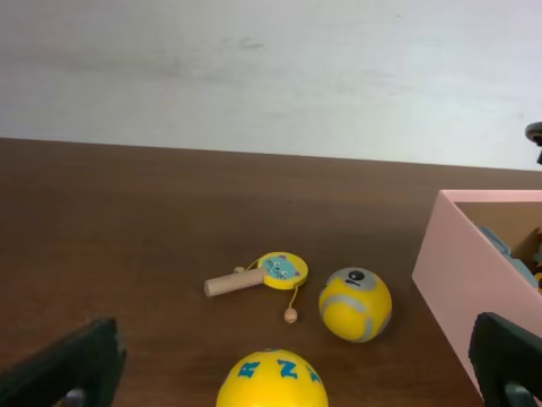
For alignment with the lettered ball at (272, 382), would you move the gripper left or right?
left
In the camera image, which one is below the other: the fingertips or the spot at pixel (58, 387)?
the spot at pixel (58, 387)
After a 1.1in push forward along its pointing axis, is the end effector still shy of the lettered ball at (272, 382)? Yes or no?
yes
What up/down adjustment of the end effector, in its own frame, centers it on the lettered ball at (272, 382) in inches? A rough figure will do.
4in down
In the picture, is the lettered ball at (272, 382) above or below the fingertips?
below
